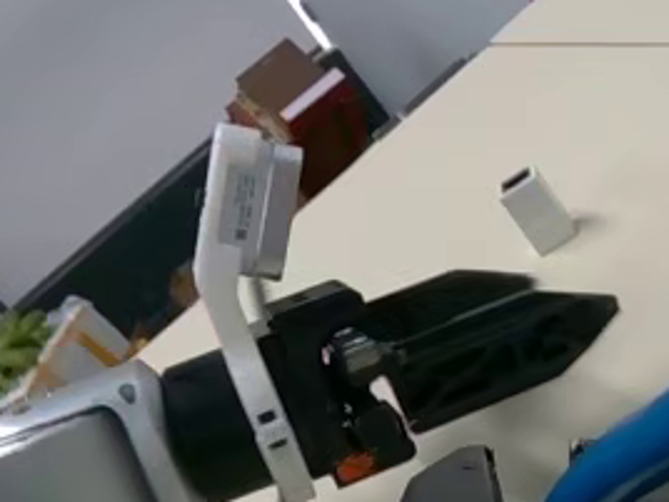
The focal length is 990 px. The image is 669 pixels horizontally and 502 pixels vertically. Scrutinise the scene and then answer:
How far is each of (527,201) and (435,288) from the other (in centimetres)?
10.3

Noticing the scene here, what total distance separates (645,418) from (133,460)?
24.6cm

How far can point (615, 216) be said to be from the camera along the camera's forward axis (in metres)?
0.413

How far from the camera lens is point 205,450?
0.296 metres

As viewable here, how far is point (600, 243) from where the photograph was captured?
15.89 inches

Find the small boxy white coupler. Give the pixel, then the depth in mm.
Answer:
(535, 206), 414 mm

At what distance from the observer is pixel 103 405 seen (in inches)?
11.49

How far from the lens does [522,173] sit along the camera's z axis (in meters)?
0.416

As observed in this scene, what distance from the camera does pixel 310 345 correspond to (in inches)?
11.61

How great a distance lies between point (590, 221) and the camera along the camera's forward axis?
0.423 metres

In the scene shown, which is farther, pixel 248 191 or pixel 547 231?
pixel 547 231

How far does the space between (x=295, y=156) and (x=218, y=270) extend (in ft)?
0.132

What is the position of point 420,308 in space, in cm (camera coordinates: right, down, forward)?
(2.8, 1.8, 31.5)

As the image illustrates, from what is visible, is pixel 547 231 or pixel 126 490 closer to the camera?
pixel 126 490

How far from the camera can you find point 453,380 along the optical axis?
0.972ft

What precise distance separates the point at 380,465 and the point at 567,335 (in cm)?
7.2

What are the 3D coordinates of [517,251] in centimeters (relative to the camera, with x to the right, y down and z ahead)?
(8.4, 0.0, 44.6)
